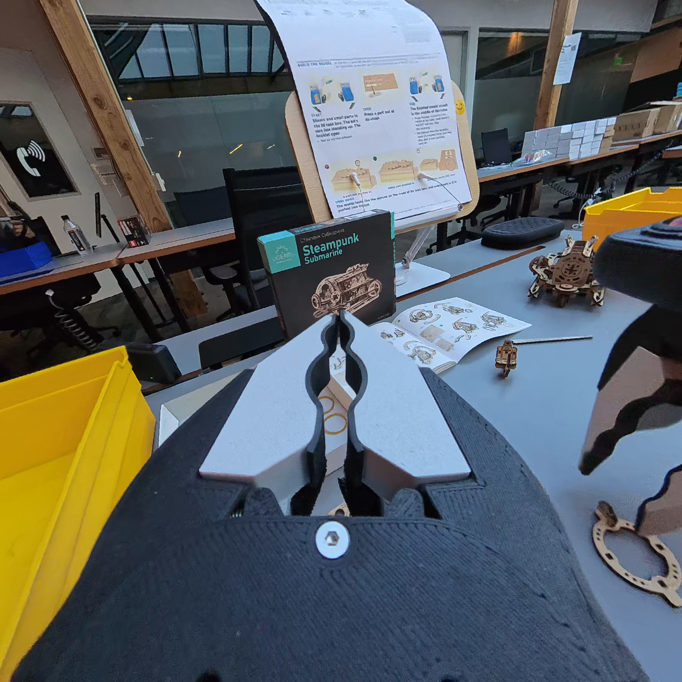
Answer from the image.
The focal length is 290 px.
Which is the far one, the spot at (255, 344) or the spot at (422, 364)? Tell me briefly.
That's the spot at (255, 344).
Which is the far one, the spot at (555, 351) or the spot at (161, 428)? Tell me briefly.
That's the spot at (555, 351).
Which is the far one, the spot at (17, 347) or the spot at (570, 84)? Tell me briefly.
That's the spot at (570, 84).
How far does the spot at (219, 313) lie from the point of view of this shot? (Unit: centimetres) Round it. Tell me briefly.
257 centimeters.
